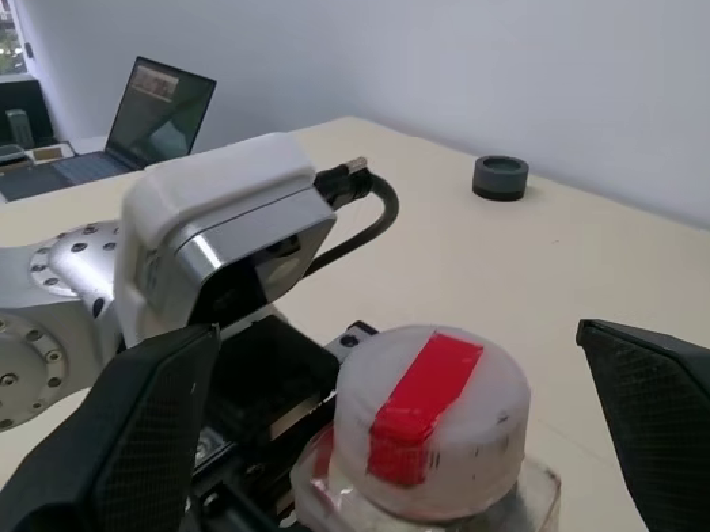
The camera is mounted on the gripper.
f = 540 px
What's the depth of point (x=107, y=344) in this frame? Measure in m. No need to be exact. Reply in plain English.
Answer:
Relative to the camera, point (x=107, y=344) sits at a depth of 0.20m.
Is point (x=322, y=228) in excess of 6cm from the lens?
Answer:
Yes
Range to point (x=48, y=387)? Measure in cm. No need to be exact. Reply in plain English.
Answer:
The distance from the camera to point (x=48, y=387) is 20cm.
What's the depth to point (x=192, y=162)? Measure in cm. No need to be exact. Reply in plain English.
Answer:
Measured from the camera, point (x=192, y=162) is 13cm away.
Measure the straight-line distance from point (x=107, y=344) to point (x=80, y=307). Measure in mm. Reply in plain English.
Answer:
The straight-line distance between point (x=107, y=344) and point (x=80, y=307) is 17mm.
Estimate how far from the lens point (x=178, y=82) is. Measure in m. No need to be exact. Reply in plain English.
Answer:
From where the picture was taken, point (x=178, y=82) is about 1.06m away.
